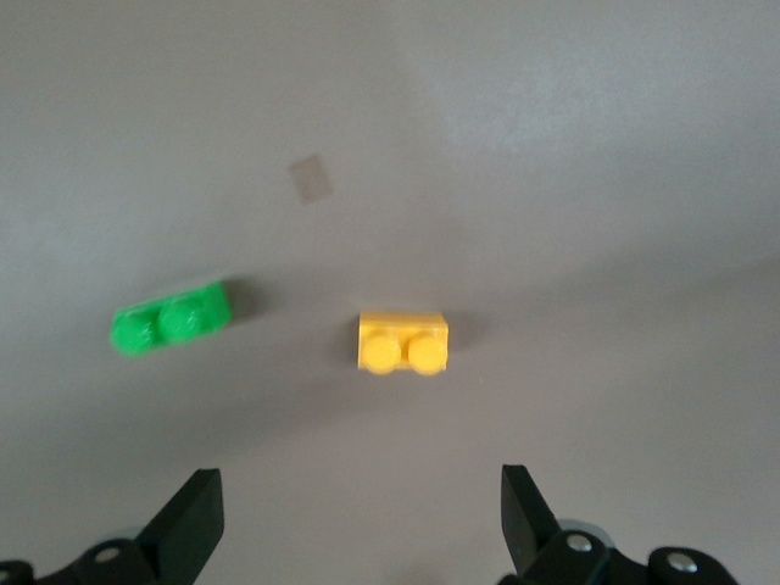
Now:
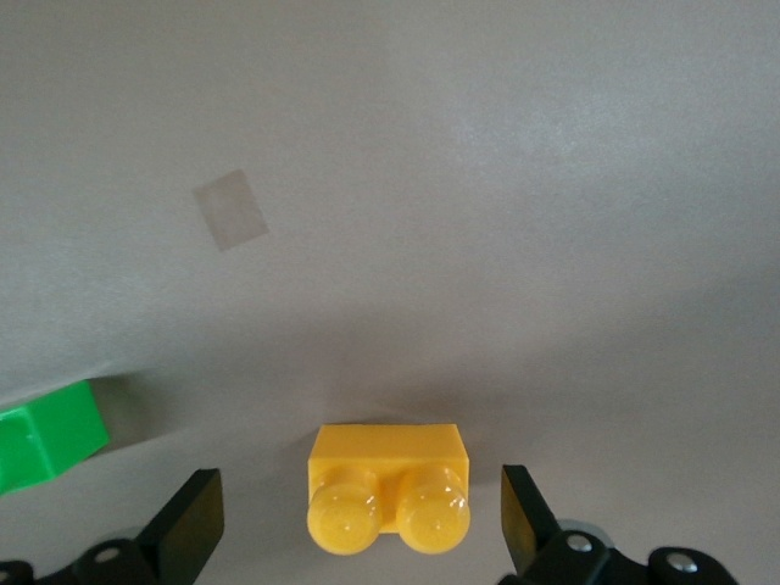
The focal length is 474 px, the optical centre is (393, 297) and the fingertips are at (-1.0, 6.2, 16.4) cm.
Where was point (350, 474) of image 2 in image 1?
[382, 333]
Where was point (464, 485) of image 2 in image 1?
[444, 341]
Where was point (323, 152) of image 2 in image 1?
[368, 143]
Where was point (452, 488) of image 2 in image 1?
[438, 341]
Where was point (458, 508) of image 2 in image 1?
[441, 350]
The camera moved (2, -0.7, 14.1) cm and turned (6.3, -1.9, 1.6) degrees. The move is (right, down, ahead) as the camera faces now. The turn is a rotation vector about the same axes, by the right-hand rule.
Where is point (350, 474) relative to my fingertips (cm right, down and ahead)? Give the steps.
Match in image 1: (382, 333)
Lens distortion: small
With the camera's turn undone = (382, 333) rotated by (-6.3, 1.9, -1.6) degrees = (399, 386)
Parallax in y = 386 - 474 = -88 px
Pixels from centre = 386 - 297 = 89 px
Depth = (focal length * move down - pixels from centre * move ahead) / parallax = (474 * (-0.7) - 89 * 14.1) / (-88) = (-331.8 - 1254.9) / (-88) = -1586.7 / (-88) = 18.0 cm
Right of the camera = (x - centre x) * depth / focal length = (350 - 393) * 18.0 / 474 = -1.6 cm
Down from the camera = (y - centre y) * depth / focal length = (474 - 297) * 18.0 / 474 = 6.7 cm
From the fingertips = (right, down, depth) - fingertips = (-1.6, 6.7, 18.0) - (-1.0, 6.2, 16.4) = (-0.6, 0.5, 1.6) cm
Is that point where the fingertips would close? no
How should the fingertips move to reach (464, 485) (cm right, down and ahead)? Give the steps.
Match in image 1: (444, 341)
Lens distortion: small
With the camera's turn undone = (444, 341) rotated by (-6.3, 1.9, -1.6) degrees = (463, 393)
Parallax in y = 393 - 485 = -92 px
Pixels from centre = 393 - 297 = 96 px
Depth = (focal length * move down - pixels from centre * move ahead) / parallax = (474 * (-0.7) - 96 * 14.1) / (-92) = (-331.8 - 1353.6) / (-92) = -1685.4 / (-92) = 18.3 cm
Right of the camera = (x - centre x) * depth / focal length = (464 - 393) * 18.3 / 474 = 2.7 cm
Down from the camera = (y - centre y) * depth / focal length = (485 - 297) * 18.3 / 474 = 7.3 cm
From the fingertips = (right, down, depth) - fingertips = (2.7, 7.3, 18.3) - (-1.0, 6.2, 16.4) = (3.7, 1.1, 1.9) cm
Is that point where the fingertips would close? no
